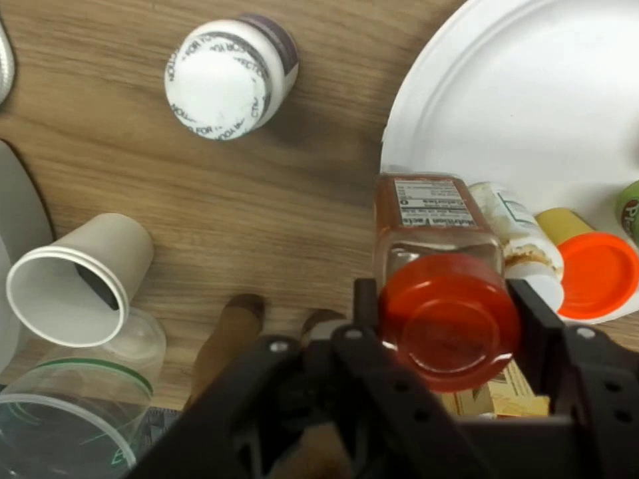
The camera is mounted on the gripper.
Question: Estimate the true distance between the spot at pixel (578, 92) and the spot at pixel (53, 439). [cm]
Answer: About 34.4 centimetres.

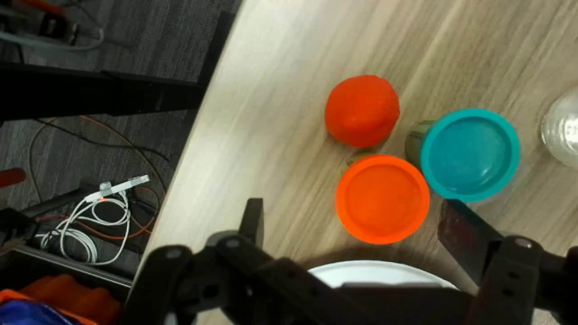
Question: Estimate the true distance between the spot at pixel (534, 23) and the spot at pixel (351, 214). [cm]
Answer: About 17.0 centimetres.

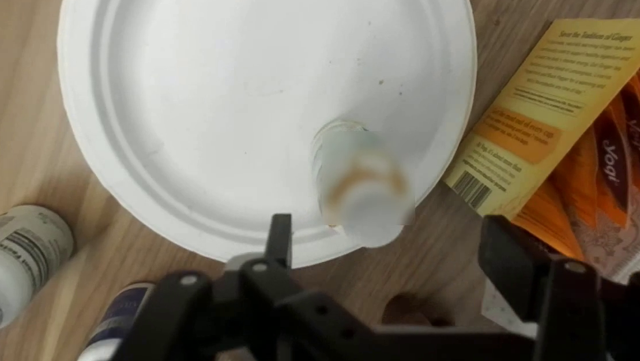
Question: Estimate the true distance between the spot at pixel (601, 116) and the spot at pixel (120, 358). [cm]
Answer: About 21.2 centimetres.

